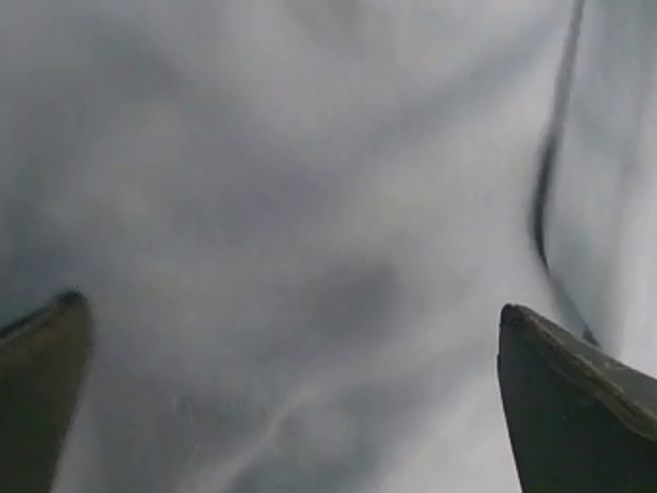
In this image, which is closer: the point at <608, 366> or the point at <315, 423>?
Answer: the point at <608, 366>
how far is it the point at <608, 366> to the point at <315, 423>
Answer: 4.0 in
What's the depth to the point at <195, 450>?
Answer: 7.0 in
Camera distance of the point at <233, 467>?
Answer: 7.3 in
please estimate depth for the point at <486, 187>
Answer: 8.2 in
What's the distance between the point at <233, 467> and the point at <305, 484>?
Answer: 1.0 in
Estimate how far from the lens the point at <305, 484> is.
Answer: 7.9 in
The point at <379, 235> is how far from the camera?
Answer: 7.5 in
